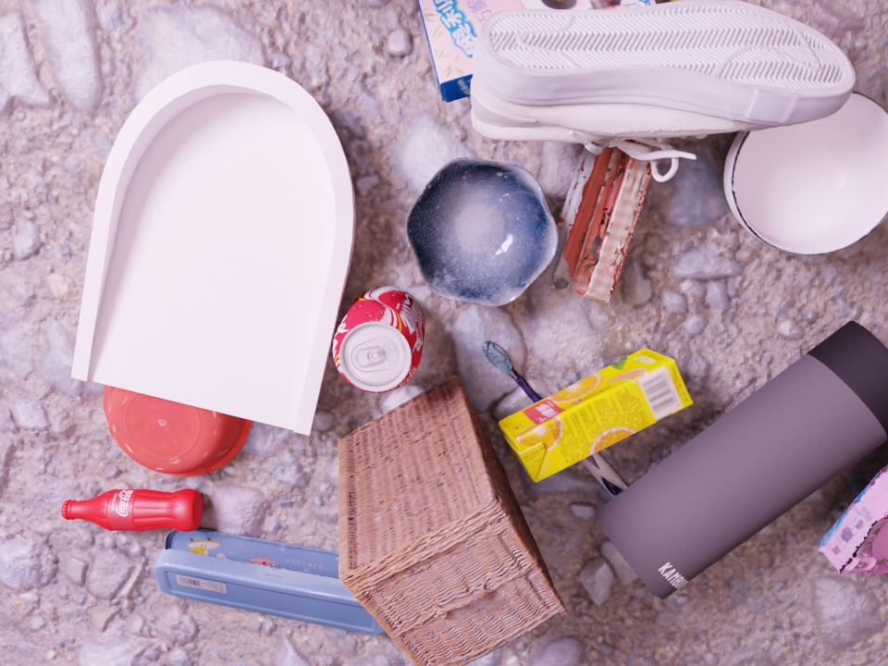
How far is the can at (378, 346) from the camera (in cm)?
64.0
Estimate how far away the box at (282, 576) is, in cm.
74.7
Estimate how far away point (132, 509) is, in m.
0.714
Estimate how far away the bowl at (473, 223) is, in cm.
63.9
